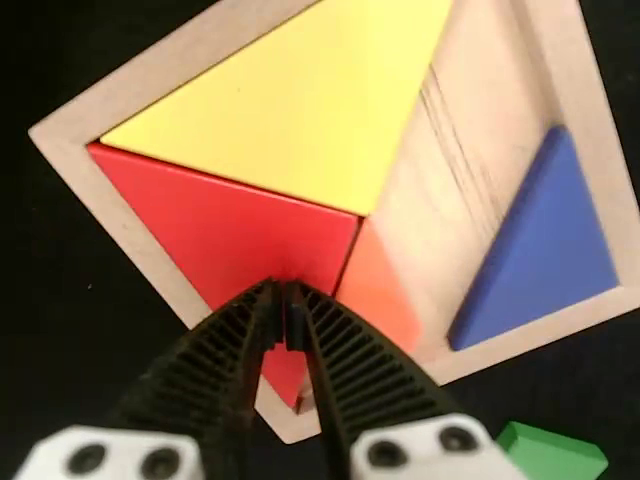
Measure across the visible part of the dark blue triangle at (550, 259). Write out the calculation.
Actual size ≈ 3.5 cm
Endpoints: (498, 233), (609, 288)
Apparent size = √((609 − 498)² + (288 − 233)²) = 124 px
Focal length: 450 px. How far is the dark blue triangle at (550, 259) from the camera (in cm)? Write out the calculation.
Depth = focal length × actual size / apparent size = 450 × 3.5 / 124 = 12.7 cm
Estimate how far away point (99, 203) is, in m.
0.113
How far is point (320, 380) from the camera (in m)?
0.095
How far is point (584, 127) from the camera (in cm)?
10.6
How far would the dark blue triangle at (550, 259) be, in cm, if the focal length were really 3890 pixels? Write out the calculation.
Depth = focal length × actual size / apparent size = 3890 × 3.5 / 124 = 109.8 cm
